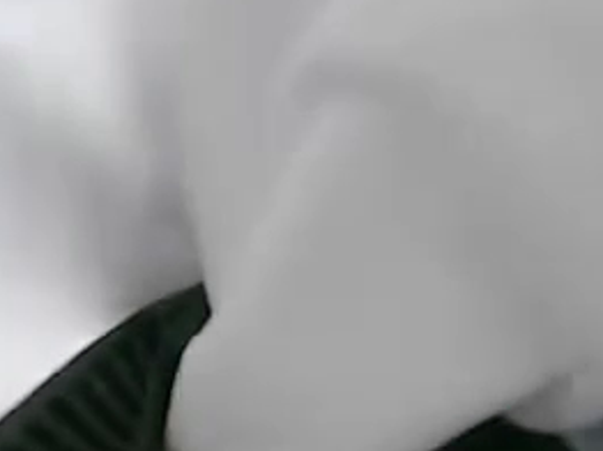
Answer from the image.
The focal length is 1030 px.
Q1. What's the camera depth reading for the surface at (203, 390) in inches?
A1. It's roughly 5.5 in from the lens.

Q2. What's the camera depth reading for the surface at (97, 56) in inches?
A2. It's roughly 5.5 in from the lens.

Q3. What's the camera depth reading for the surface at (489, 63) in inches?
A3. It's roughly 4.9 in from the lens.

